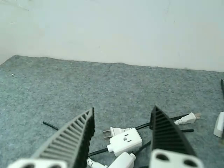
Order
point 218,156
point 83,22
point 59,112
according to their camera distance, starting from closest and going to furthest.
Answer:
point 218,156 < point 59,112 < point 83,22

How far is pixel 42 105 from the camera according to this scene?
356 mm

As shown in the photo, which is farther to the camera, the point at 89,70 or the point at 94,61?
the point at 94,61

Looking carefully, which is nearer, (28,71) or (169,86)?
(169,86)

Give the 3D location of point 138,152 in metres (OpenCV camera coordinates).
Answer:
(0.043, 0.110, 0.257)

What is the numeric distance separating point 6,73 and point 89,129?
0.468 metres

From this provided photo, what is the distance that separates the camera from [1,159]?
0.261m

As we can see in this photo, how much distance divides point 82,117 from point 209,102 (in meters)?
0.330

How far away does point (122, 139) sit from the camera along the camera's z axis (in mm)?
260

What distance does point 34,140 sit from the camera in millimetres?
287

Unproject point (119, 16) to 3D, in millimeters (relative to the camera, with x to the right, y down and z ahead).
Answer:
(20, -172, 399)

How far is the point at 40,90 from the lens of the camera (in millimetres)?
396

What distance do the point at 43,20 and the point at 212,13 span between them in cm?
43.1

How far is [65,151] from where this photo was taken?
0.267 ft

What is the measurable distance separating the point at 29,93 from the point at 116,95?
0.699ft

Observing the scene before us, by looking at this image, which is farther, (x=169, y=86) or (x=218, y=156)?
(x=169, y=86)

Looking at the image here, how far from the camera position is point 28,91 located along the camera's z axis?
39.8cm

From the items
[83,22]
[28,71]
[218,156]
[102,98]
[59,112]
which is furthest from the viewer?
[28,71]

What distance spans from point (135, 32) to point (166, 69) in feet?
0.446

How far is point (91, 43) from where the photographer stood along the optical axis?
0.462 m

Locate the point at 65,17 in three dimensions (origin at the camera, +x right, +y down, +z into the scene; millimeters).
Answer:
(-125, -181, 431)

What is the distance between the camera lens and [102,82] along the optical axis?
41.4 cm
